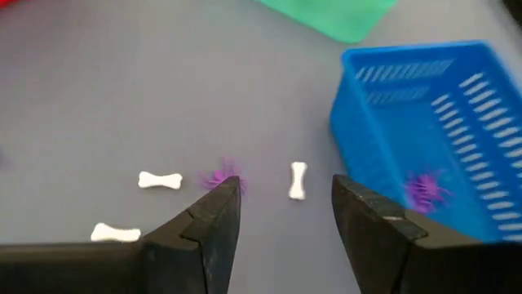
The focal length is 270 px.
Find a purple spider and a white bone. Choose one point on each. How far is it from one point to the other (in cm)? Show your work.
Purple spider: pixel (425, 192), depth ≈ 18.3 cm
White bone: pixel (106, 233), depth ≈ 14.4 cm
Offset in the image plane ≈ 19.8 cm
Depth offset = 18.3 − 14.4 = 3.9 cm
Straight-line distance = √(offset in the image plane² + depth offset²) = √(19.8² + 3.9²) = 20.2 cm
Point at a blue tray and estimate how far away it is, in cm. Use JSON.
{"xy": [426, 110], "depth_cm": 21.4}
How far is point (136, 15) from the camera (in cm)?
21.1
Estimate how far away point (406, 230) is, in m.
0.063
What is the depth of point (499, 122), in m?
0.171
